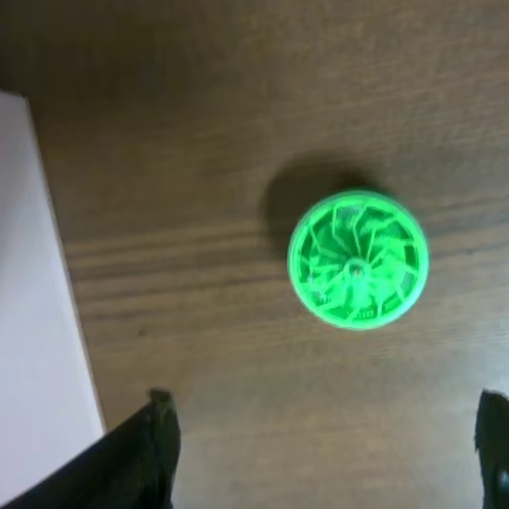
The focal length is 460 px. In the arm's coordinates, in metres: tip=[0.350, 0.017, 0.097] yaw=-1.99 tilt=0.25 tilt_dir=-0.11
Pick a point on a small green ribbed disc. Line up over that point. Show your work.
Small green ribbed disc: pixel (358, 252)
Where the gripper would land: (332, 306)
Error right in the picture ≈ 0.008 m
Error up in the picture ≈ 0.021 m
Picture right, in the arm's axes = (cos(yaw), sin(yaw)) = (cos(-1.99), sin(-1.99)) = (-0.407, -0.913)
Picture up, in the arm's axes = (-sin(yaw), cos(yaw)) = (0.913, -0.407)
Move = error right × picture right + error up × picture up = 0.008 × (-0.407, -0.913) + 0.021 × (0.913, -0.407) = (0.016, -0.016) m
Goal = tip + move = (0.350, 0.017) + (0.016, -0.016) = (0.366, 0.001) m
Length of the move = √(0.016² + (-0.016)²) = 0.023 m
Lined up before moving (within 0.02 m)? 0.023 ≥ 0.02, so no
